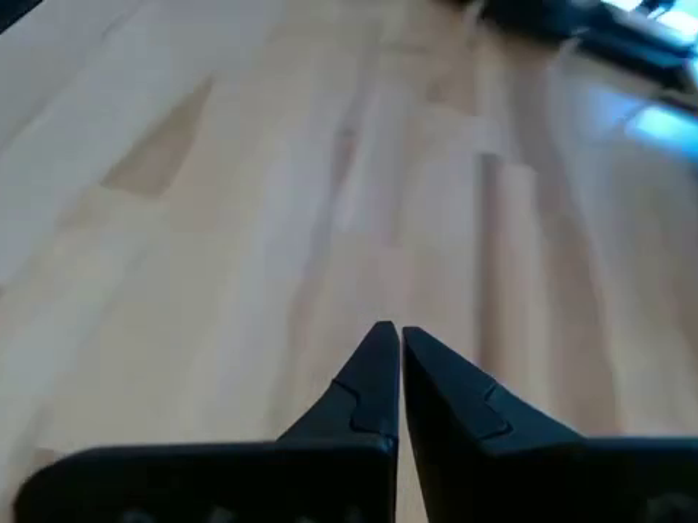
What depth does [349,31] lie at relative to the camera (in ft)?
1.294

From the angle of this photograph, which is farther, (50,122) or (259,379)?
(50,122)

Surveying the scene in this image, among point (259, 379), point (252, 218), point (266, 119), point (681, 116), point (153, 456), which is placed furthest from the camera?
point (681, 116)

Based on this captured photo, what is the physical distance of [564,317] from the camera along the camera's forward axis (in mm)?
279

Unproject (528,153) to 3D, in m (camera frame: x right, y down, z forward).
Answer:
(0.140, -0.084, 0.363)

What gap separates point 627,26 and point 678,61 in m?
0.064

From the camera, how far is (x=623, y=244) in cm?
33.1

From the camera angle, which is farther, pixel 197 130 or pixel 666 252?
pixel 666 252

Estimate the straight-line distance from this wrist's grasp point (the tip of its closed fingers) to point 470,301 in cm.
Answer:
16.9

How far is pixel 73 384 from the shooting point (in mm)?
193

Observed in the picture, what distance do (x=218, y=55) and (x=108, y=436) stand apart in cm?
25.7

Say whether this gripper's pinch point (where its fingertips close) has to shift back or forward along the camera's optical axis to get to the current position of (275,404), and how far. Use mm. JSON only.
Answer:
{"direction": "forward", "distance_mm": 100}

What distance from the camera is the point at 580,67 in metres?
0.467

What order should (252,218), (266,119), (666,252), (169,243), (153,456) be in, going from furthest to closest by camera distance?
(666,252) > (266,119) > (252,218) > (169,243) > (153,456)

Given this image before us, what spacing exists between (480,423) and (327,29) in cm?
39.0

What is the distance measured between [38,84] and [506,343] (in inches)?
11.98

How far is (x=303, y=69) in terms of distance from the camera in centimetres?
34.9

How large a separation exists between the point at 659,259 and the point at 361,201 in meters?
0.224

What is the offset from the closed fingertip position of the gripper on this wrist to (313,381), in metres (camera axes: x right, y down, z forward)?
(-0.031, 0.036, 0.110)

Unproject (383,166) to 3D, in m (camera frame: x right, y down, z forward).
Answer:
(0.023, -0.063, 0.313)

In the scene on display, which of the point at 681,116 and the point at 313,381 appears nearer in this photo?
the point at 313,381

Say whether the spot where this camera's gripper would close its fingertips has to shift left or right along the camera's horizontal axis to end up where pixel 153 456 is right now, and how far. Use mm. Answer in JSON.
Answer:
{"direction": "left", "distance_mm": 29}

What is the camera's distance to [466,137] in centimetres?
35.3

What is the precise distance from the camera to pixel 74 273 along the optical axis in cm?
21.9

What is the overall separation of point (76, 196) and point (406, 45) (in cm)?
29.2

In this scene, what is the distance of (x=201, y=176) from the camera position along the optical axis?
10.59 inches

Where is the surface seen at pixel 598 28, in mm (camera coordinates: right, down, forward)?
(255, -239, 472)
